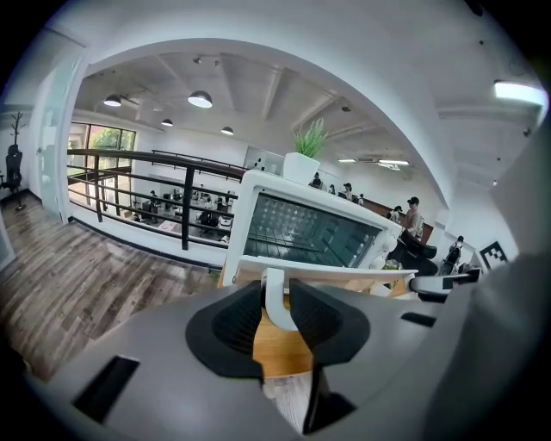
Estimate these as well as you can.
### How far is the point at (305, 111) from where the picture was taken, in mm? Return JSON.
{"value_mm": 3568}

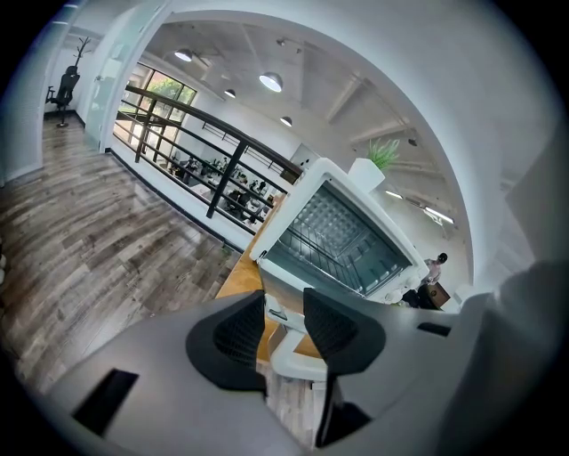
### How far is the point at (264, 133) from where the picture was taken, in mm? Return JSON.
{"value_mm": 4938}

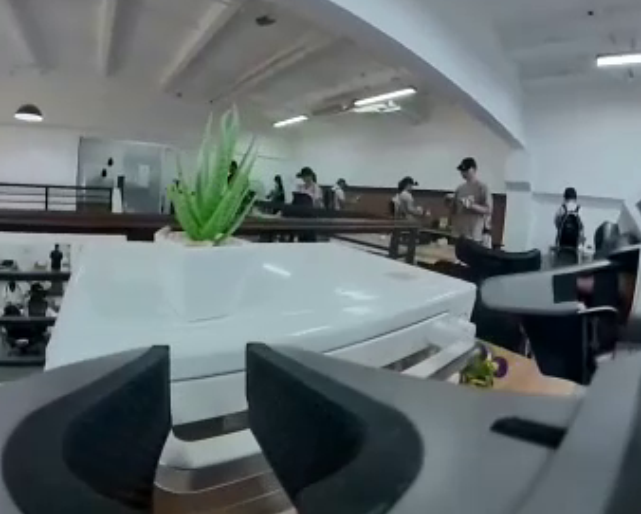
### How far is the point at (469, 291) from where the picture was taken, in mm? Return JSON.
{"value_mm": 344}

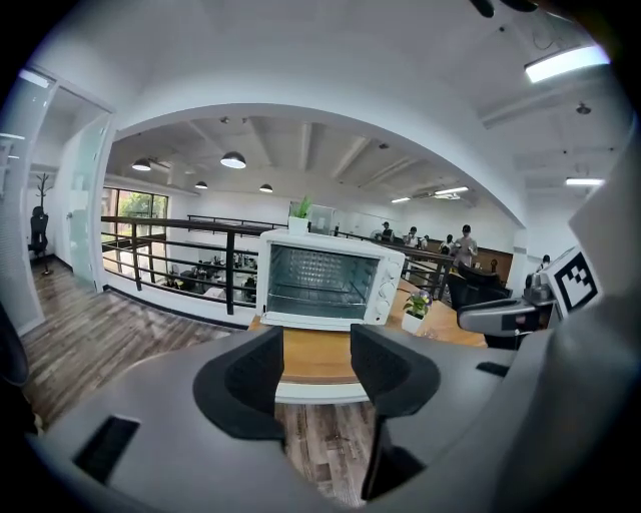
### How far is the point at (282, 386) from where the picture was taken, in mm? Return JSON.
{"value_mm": 236}

